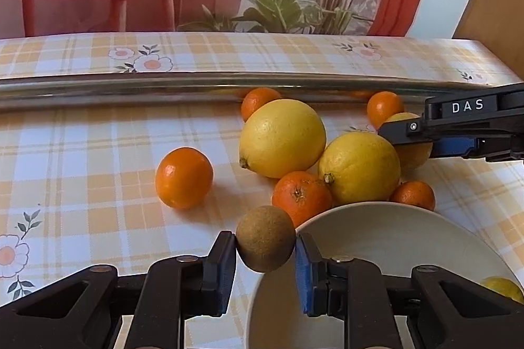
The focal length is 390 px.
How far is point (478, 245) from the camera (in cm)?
24.2
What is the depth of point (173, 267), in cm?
9.8
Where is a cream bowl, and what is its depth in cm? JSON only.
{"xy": [375, 212], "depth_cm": 25.2}
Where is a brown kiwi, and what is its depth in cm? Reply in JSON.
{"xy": [265, 238], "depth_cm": 14.4}
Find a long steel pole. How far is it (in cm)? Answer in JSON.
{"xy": [166, 92], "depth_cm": 31.0}
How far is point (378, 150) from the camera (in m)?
0.26
